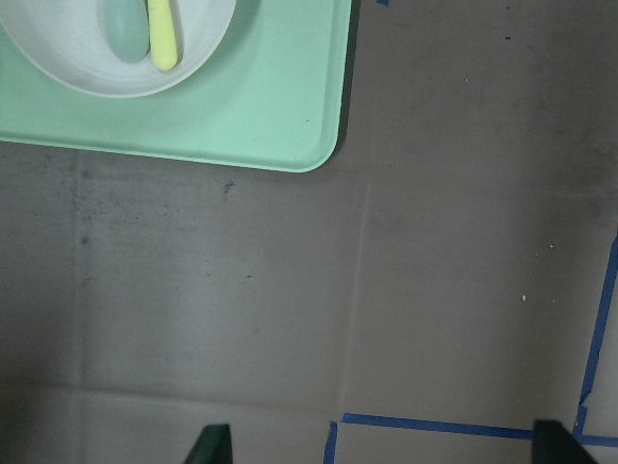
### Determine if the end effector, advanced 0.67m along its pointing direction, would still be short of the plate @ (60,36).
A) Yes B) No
B

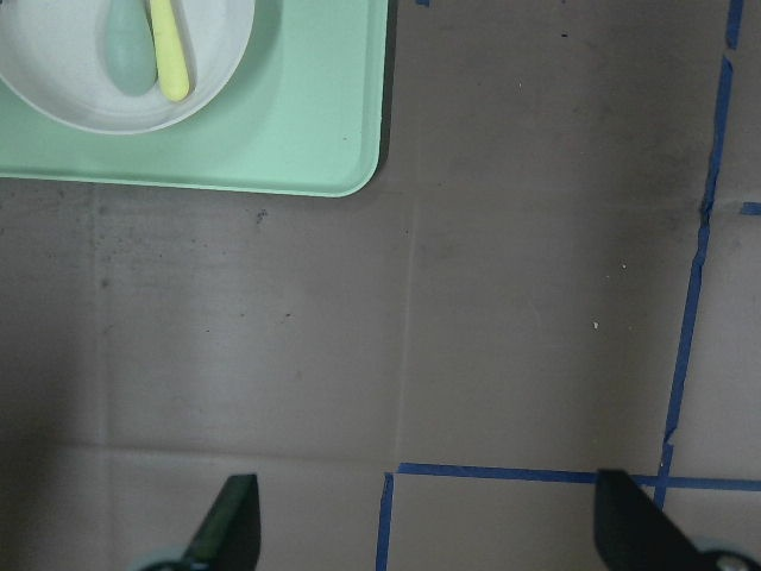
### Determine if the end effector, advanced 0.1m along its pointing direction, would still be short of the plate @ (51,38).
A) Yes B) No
A

